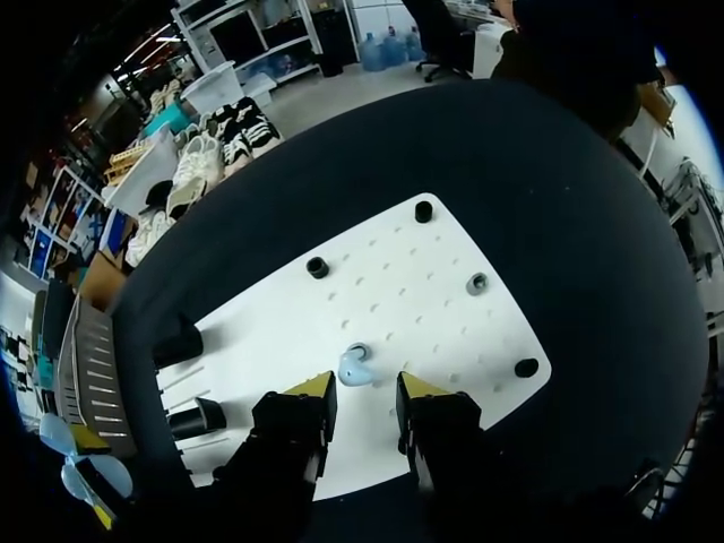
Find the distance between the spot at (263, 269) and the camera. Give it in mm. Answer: ~177 millimeters
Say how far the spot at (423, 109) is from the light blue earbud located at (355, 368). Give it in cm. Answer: ~28.5 centimeters
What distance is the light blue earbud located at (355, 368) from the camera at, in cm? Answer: ~10.1 centimeters
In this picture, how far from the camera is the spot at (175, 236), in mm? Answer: ~221 millimeters
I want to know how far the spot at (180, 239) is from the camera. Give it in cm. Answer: ~21.7 centimeters
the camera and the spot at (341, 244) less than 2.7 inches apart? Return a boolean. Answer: False
